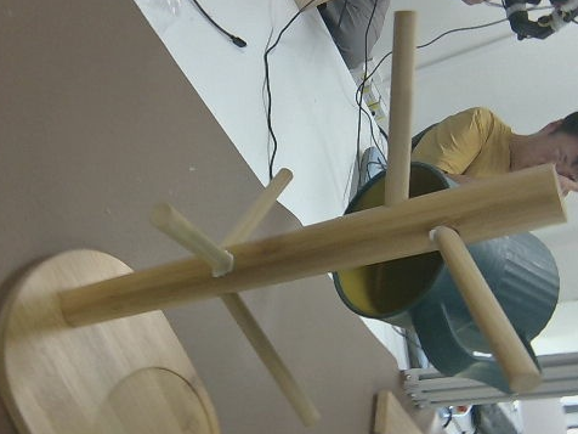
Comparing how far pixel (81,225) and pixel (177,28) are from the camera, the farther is pixel (177,28).
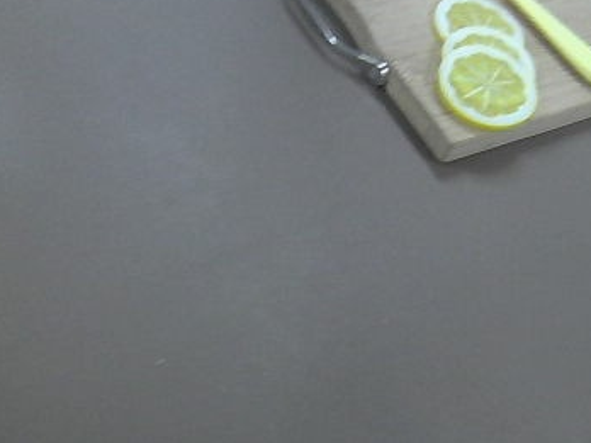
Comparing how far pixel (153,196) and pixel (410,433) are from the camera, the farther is pixel (153,196).
